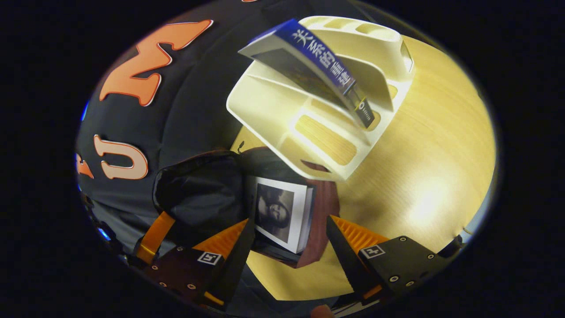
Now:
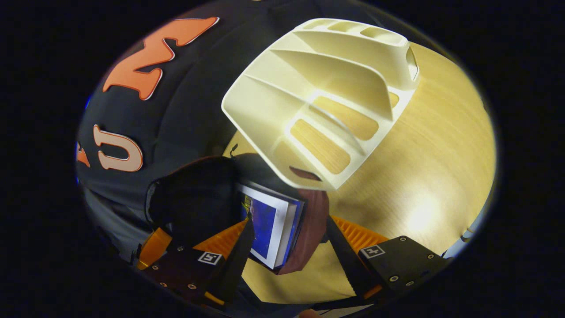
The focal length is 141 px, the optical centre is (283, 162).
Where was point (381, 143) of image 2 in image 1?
[384, 133]
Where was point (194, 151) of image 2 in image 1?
[200, 153]
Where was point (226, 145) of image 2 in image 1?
[231, 144]
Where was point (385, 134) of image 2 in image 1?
[387, 124]
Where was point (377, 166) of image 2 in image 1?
[383, 155]
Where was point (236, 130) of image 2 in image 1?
[241, 129]
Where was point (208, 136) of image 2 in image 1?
[213, 138]
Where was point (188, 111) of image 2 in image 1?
[191, 114]
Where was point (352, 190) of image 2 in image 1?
[360, 181]
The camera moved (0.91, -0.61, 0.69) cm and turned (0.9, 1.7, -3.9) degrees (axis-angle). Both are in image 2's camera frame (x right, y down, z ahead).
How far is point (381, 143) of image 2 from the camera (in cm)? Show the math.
In image 1: (384, 133)
Lens distortion: too large to triangulate
Depth ≈ 20.0 cm
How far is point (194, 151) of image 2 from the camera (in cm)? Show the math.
In image 1: (200, 153)
Lens distortion: too large to triangulate
Depth ≈ 49.3 cm
